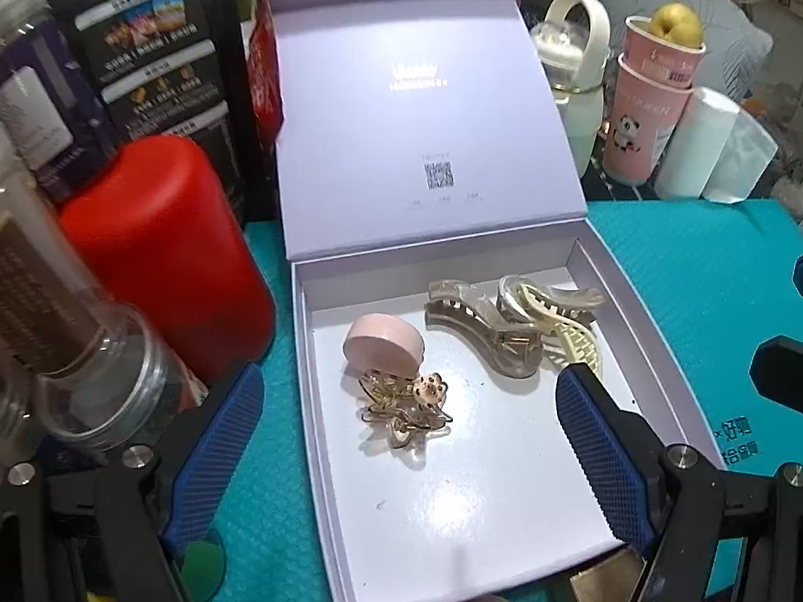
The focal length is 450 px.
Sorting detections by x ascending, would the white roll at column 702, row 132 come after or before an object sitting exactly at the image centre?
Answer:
after
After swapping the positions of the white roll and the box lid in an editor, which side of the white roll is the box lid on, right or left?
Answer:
right
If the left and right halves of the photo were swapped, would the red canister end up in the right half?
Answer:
yes
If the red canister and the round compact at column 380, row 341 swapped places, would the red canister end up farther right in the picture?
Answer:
yes
